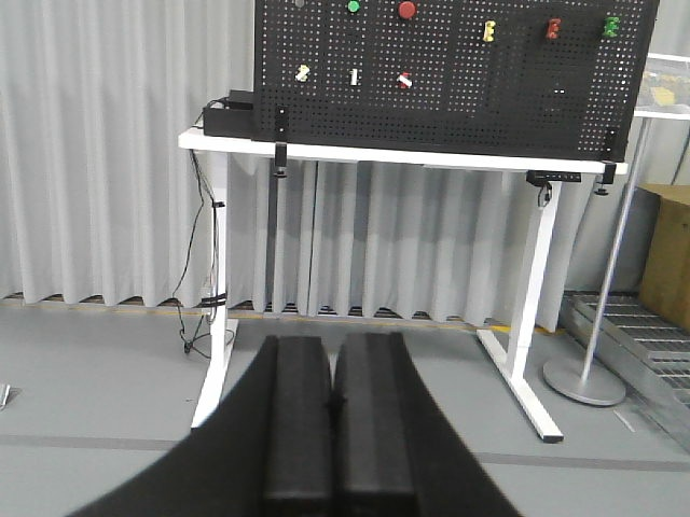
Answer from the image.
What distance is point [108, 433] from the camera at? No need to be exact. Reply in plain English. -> Point [108, 433] sits about 150 centimetres away.
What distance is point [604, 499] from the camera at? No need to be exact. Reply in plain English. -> Point [604, 499] sits about 141 centimetres away.
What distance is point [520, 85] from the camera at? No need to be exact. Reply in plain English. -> Point [520, 85] sits about 136 centimetres away.
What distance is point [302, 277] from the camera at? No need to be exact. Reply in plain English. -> Point [302, 277] sits about 220 centimetres away.
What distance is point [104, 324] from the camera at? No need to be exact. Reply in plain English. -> Point [104, 324] sits about 209 centimetres away.
